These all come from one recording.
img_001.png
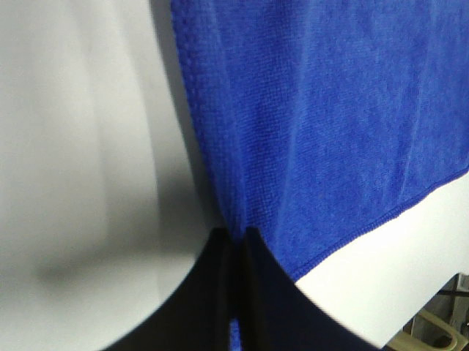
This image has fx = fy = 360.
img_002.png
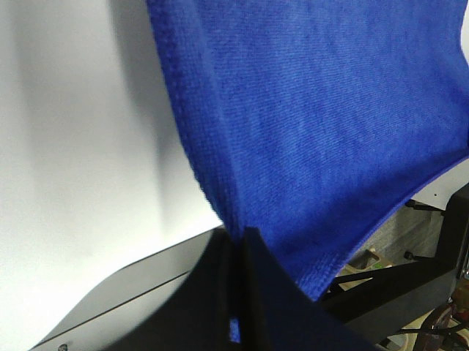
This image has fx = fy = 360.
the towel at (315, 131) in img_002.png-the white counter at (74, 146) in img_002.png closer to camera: the white counter
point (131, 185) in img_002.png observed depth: 16.3 centimetres
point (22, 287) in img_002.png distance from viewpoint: 14.6 centimetres
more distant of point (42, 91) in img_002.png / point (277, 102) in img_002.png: point (277, 102) in img_002.png
